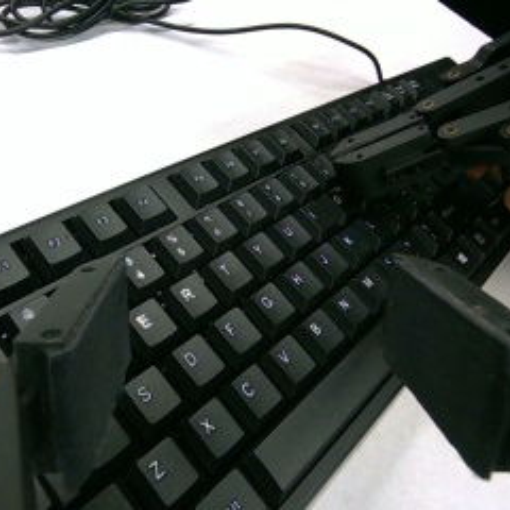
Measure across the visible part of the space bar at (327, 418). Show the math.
Real span ≈ 1.5 cm
Edges: (305, 399), (340, 430)
Span in pixels = sqrt((340 - 305)^2 + (430 - 399)^2) = 47 px
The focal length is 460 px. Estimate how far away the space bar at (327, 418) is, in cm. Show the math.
Depth = focal length * real span / span in pixels = 460 * 1.5 / 47 = 14.7 cm
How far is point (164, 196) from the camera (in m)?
0.187
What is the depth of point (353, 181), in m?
0.207
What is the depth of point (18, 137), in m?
0.206
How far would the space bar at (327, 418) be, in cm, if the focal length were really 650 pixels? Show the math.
Depth = focal length * real span / span in pixels = 650 * 1.5 / 47 = 20.7 cm
